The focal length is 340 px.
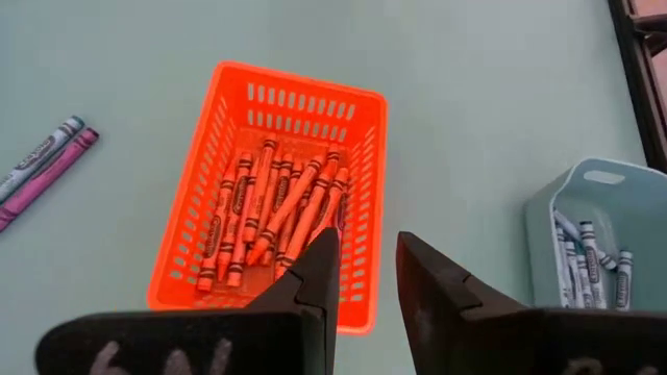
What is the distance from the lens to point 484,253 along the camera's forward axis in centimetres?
26.6

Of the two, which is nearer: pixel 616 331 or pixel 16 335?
pixel 616 331

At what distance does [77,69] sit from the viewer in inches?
9.78

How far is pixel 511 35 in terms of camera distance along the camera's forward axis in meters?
0.360

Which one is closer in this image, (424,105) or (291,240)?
(291,240)

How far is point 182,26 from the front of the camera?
0.918 feet

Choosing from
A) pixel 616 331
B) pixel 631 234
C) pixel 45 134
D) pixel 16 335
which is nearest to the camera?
pixel 616 331

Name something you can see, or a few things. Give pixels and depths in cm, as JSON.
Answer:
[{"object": "orange crayons", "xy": [280, 214], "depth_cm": 22.9}]

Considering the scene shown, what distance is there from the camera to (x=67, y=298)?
0.655 ft

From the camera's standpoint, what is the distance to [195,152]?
0.189 m

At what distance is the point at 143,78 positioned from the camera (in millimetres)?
257

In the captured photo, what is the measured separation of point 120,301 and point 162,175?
0.278 feet

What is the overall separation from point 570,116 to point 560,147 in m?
0.044

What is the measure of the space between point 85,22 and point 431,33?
30.2cm

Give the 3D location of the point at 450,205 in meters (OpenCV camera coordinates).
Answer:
(0.091, 0.013, 0.275)

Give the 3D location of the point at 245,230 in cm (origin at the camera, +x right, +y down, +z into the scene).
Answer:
(-6.1, 2.7, 22.2)

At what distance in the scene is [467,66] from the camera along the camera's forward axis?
0.332 metres

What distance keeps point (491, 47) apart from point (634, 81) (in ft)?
0.571
